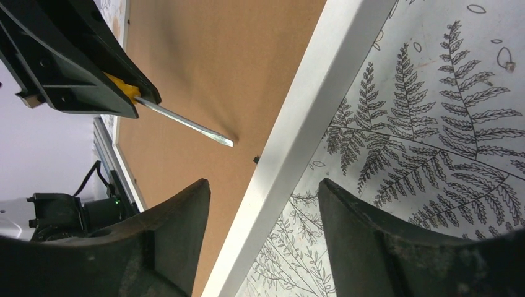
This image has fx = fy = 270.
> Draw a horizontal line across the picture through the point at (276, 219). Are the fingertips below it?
No.
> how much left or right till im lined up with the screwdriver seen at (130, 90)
4.1 inches to the left.
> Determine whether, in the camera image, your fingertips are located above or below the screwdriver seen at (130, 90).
Below.
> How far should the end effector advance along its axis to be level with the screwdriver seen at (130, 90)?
About 3.5 inches.
